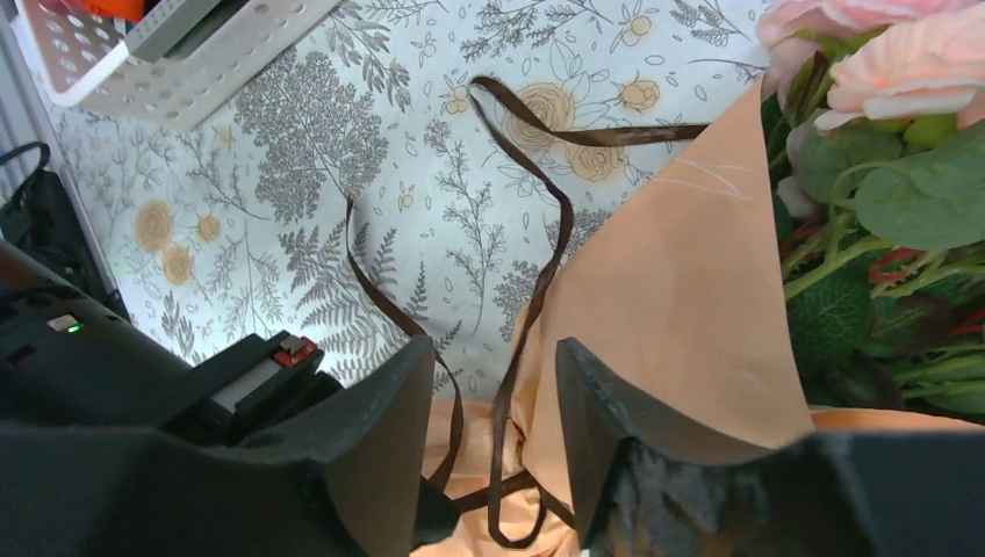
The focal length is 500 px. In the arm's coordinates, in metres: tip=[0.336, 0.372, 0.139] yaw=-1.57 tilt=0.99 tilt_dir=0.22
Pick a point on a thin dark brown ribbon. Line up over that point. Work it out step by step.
Thin dark brown ribbon: pixel (641, 134)
Where the gripper would land: (541, 339)
Offset right in the image ≈ 0.038 m
Offset up in the image ≈ 0.106 m
Image right, in the arm's axes = (cos(yaw), sin(yaw)) = (cos(-1.57), sin(-1.57)) = (0.001, -1.000)
Image up, in the arm's axes = (-sin(yaw), cos(yaw)) = (1.000, 0.001)
Move = offset right * image right + offset up * image up = 0.038 * (0.001, -1.000) + 0.106 * (1.000, 0.001) = (0.106, -0.038) m
Goal = tip + move = (0.336, 0.372) + (0.106, -0.038) = (0.442, 0.334) m
Distance to move = sqrt(0.106^2 + (-0.038)^2) = 0.113 m
Lined up to begin with (within 0.02 m)? 0.113 >= 0.02, so no
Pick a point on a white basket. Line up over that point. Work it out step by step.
White basket: pixel (169, 92)
Where the gripper would land: (541, 339)
Offset right in the image ≈ -0.253 m
Offset up in the image ≈ 0.156 m
Image right, in the arm's axes = (cos(yaw), sin(yaw)) = (cos(-1.57), sin(-1.57)) = (0.001, -1.000)
Image up, in the arm's axes = (-sin(yaw), cos(yaw)) = (1.000, 0.001)
Move = offset right * image right + offset up * image up = -0.253 * (0.001, -1.000) + 0.156 * (1.000, 0.001) = (0.156, 0.253) m
Goal = tip + move = (0.336, 0.372) + (0.156, 0.253) = (0.492, 0.625) m
Distance to move = sqrt(0.156^2 + 0.253^2) = 0.297 m
Lined up to begin with (within 0.02 m)? 0.297 >= 0.02, so no
